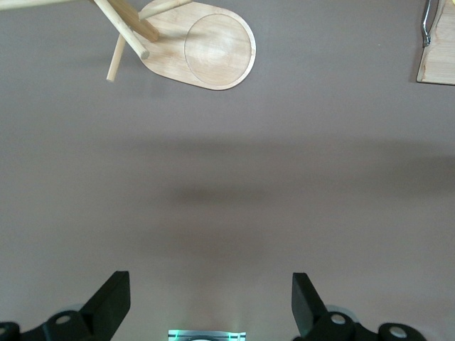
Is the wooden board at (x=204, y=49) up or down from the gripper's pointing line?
up

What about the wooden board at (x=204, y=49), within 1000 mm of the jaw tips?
yes

